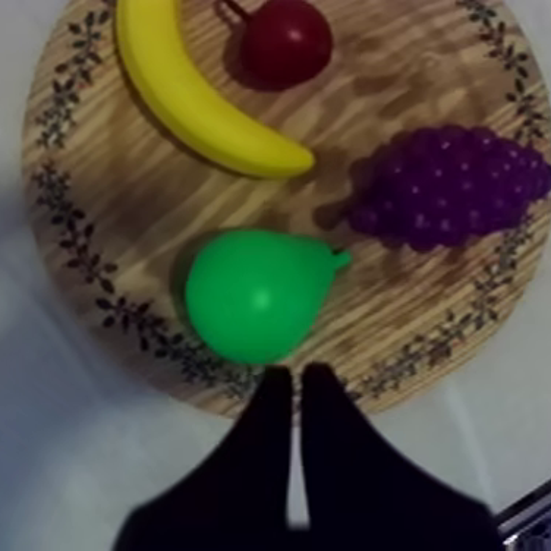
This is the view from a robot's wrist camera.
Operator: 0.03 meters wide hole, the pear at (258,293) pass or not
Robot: No.
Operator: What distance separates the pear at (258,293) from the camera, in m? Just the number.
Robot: 0.280
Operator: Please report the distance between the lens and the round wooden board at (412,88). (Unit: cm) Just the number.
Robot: 34.0
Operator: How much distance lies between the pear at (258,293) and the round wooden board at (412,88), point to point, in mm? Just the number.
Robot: 169
